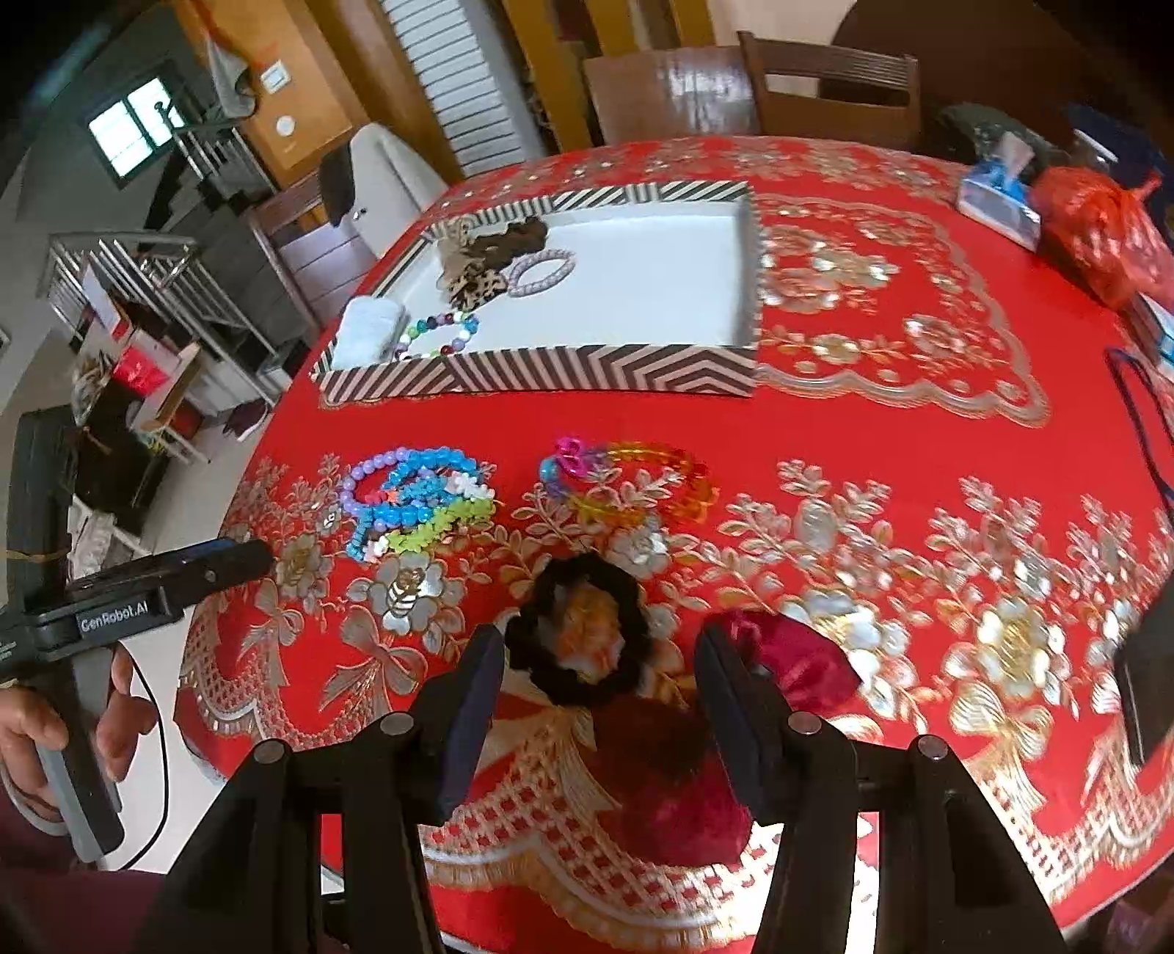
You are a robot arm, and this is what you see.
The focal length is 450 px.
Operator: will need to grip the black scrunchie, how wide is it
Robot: around 2.3 inches
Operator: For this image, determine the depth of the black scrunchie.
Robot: around 7.3 inches
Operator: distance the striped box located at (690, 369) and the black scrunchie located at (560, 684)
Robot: around 6.4 inches
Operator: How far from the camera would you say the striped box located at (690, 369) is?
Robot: around 8.5 inches
